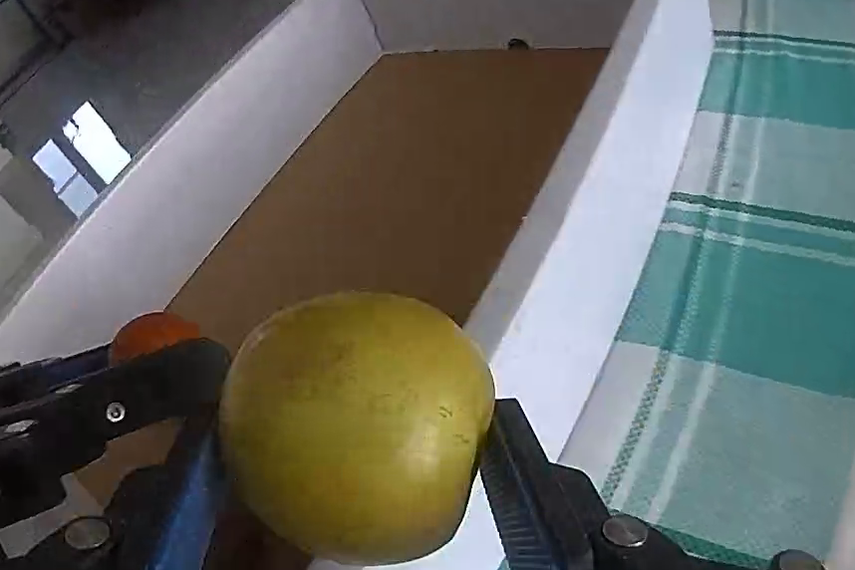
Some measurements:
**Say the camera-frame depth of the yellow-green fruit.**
9.5 cm

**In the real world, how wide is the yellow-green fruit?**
4.6 cm

